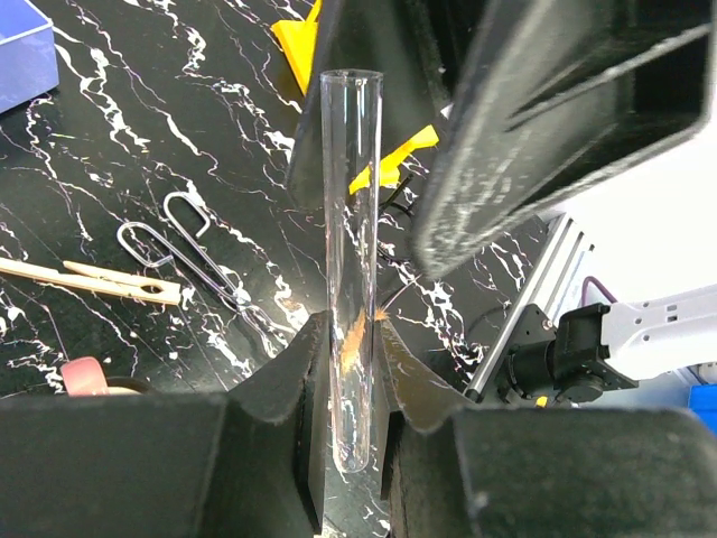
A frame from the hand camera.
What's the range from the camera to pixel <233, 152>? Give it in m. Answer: Close to 0.458 meters.
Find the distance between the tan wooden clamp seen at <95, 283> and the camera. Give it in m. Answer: Around 0.345 meters.
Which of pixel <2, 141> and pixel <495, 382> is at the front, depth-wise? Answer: The nearer one is pixel <2, 141>.
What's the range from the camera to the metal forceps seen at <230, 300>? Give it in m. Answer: 0.406 meters from the camera.
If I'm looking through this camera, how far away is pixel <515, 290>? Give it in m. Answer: Close to 0.607 meters.
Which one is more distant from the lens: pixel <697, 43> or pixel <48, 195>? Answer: Pixel <48, 195>, by depth.
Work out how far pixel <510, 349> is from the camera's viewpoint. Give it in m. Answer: 0.548 meters or so.
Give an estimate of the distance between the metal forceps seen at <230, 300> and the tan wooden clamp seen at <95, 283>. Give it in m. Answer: Straight line: 0.110 meters.
